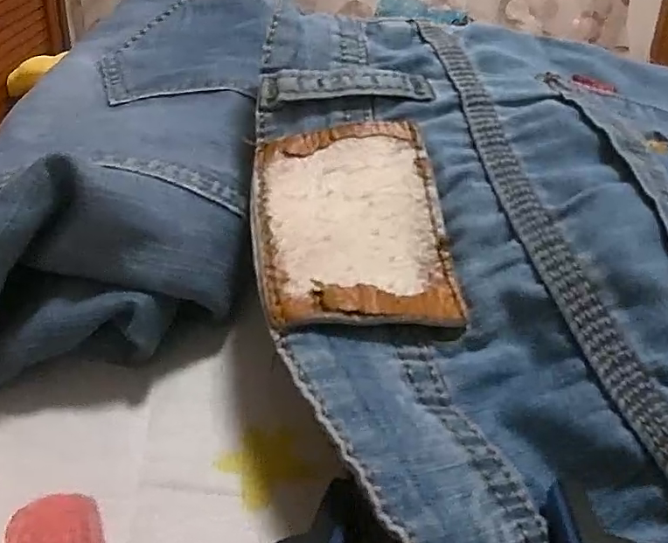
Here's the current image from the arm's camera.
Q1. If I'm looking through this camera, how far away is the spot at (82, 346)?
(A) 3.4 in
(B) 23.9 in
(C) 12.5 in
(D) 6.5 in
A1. D

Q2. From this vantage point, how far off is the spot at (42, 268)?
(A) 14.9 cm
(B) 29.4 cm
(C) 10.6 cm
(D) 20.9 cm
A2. A

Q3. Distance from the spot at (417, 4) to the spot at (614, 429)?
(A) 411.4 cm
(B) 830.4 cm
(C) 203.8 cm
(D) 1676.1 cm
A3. C

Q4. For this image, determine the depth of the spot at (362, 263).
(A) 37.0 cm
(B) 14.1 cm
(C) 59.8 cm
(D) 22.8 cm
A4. B

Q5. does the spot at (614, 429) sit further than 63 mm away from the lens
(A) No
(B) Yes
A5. B

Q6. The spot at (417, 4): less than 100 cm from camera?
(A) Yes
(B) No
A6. B

